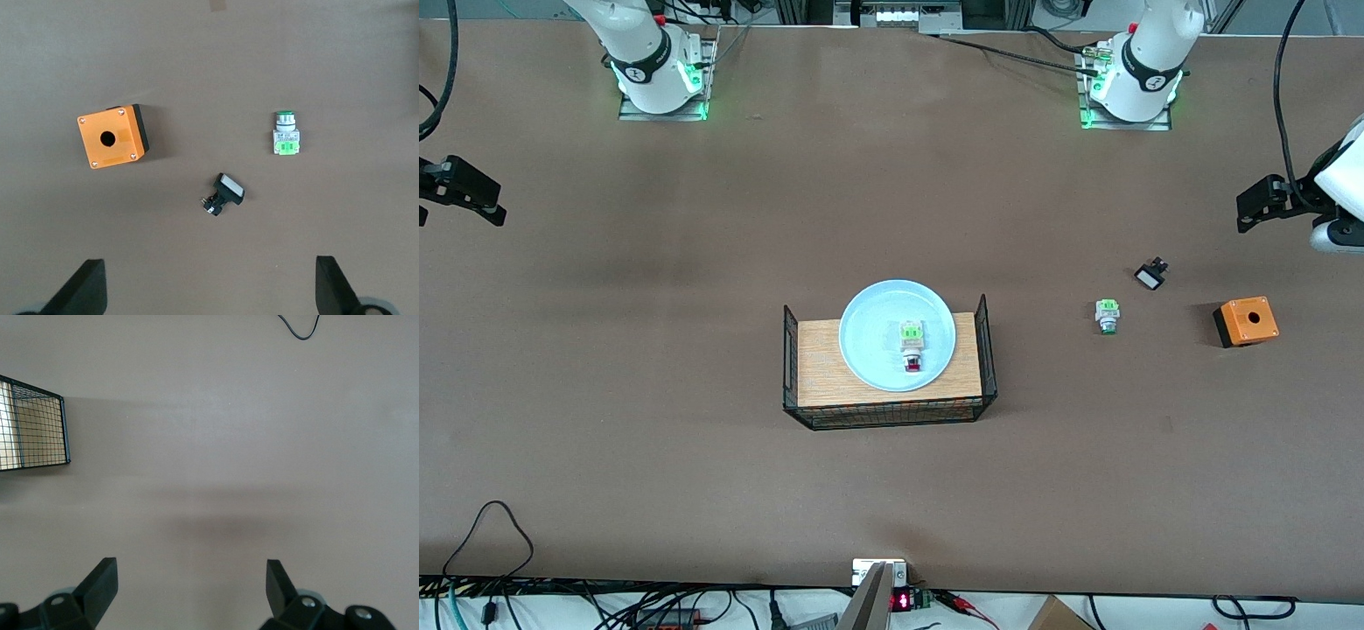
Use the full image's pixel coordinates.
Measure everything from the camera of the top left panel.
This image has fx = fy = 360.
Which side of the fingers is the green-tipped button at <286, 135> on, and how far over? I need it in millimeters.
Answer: Right 85 millimeters.
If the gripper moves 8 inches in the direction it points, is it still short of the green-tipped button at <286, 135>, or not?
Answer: Yes.
